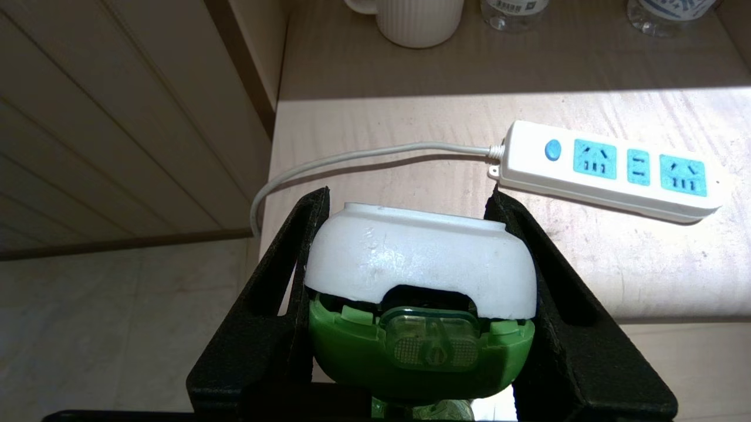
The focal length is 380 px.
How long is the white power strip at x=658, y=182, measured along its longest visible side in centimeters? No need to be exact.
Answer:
Looks like 17 cm.
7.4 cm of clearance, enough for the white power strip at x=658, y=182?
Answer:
Yes.
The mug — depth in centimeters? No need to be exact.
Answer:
Estimated at 37 cm.
